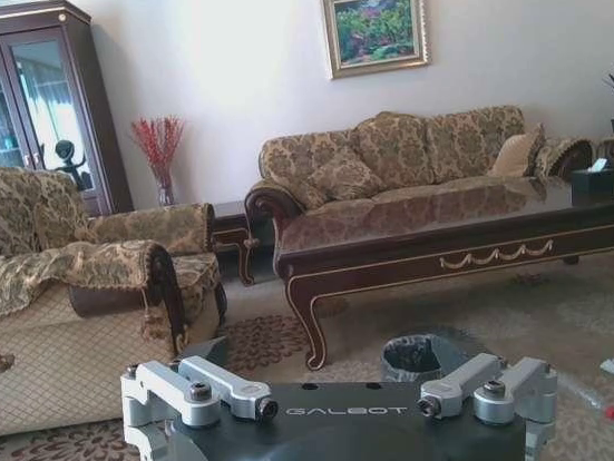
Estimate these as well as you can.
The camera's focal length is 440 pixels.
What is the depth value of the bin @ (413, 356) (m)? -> The photo places the bin @ (413, 356) at a depth of 1.36 m.
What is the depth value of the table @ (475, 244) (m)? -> The photo places the table @ (475, 244) at a depth of 1.71 m.
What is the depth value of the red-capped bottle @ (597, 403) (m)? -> The photo places the red-capped bottle @ (597, 403) at a depth of 1.27 m.
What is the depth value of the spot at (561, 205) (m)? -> The photo places the spot at (561, 205) at a depth of 1.74 m.
